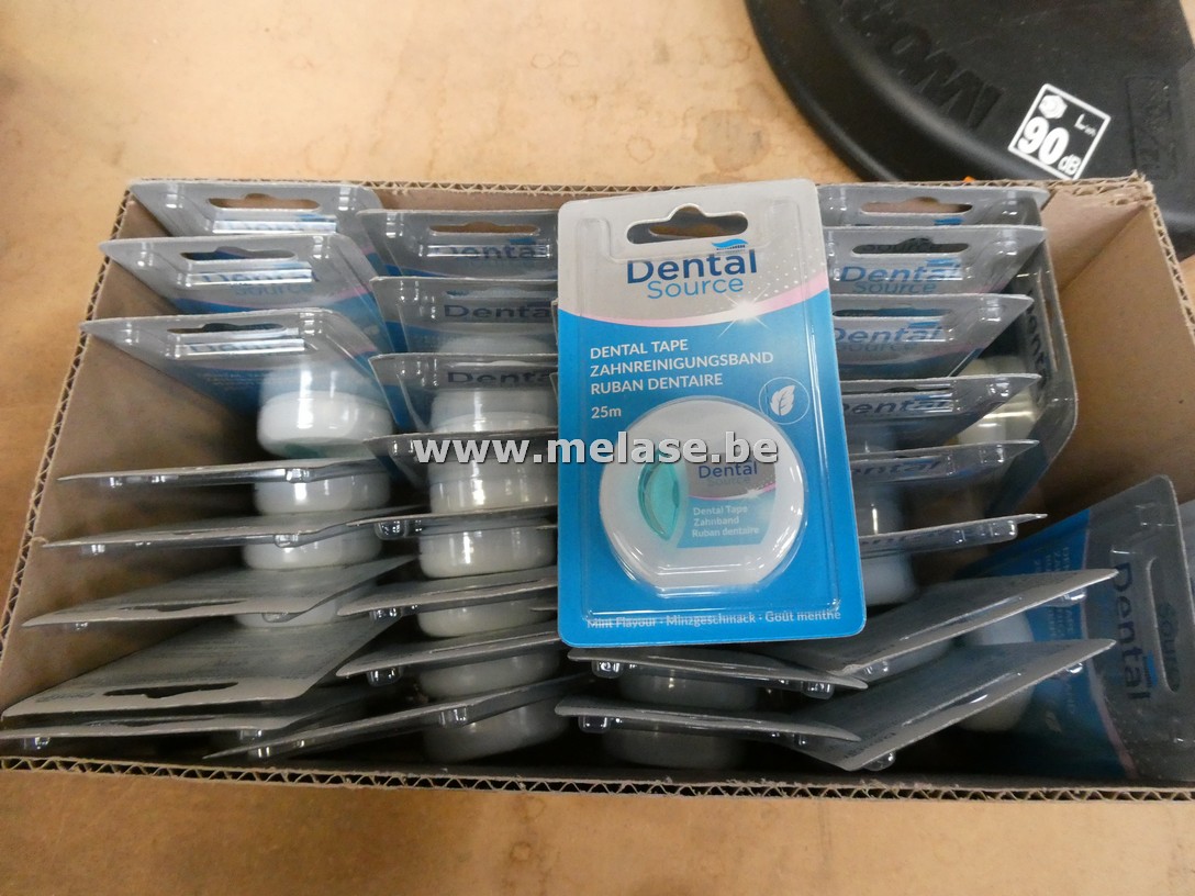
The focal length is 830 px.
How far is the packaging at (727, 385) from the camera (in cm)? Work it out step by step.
Endpoints: (689, 189), (713, 644)
Actual size ≈ 10.9 cm
Size in pixels = sqrt((713 - 689)^2 + (644 - 189)^2) = 456 px
Distance from the camera = focal length * actual size / size in pixels = 830 * 10.9 / 456 = 19.8 cm
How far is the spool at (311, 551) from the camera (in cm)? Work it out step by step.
Endpoints: (244, 561), (381, 543)
Actual size ≈ 4.7 cm
Size in pixels = sqrt((381 - 244)^2 + (561 - 543)^2) = 138 px
Distance from the camera = focal length * actual size / size in pixels = 830 * 4.7 / 138 = 28.3 cm
